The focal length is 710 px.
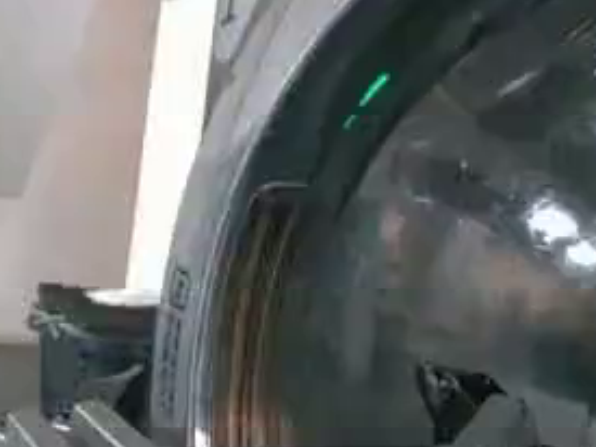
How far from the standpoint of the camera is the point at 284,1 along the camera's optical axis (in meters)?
0.356

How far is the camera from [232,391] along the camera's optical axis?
38.3 centimetres

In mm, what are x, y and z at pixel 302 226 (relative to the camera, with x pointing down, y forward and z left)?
(2, 375, -1)

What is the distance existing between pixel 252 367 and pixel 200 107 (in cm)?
166.0

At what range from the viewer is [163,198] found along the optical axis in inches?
83.50

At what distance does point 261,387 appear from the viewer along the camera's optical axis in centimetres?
39.1

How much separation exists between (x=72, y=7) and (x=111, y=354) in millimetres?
796

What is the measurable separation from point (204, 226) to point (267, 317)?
60 mm

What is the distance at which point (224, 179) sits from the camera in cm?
36.9

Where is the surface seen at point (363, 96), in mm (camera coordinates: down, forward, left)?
(-61, 345, -31)

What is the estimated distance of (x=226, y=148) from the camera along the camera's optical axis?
37.3 centimetres

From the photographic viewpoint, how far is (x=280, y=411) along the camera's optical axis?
0.401 metres

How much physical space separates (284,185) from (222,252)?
4.7cm

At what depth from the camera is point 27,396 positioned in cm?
240.0

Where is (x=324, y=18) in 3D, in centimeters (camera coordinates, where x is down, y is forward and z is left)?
(-9.2, 31.7, -1.1)

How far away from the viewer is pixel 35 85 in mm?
1570
